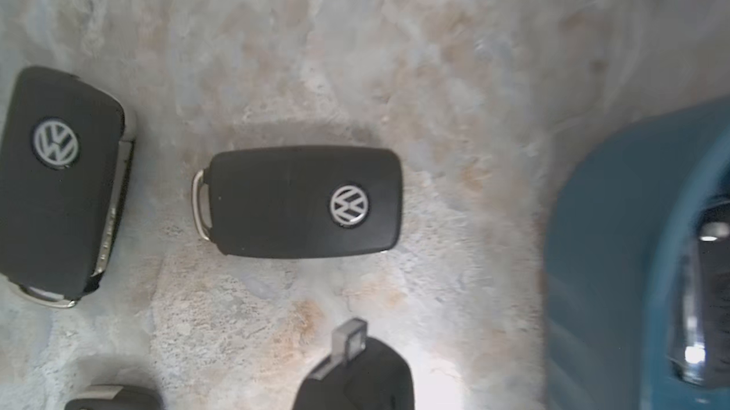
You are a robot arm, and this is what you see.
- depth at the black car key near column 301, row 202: 12 cm
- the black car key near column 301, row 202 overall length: 7 cm
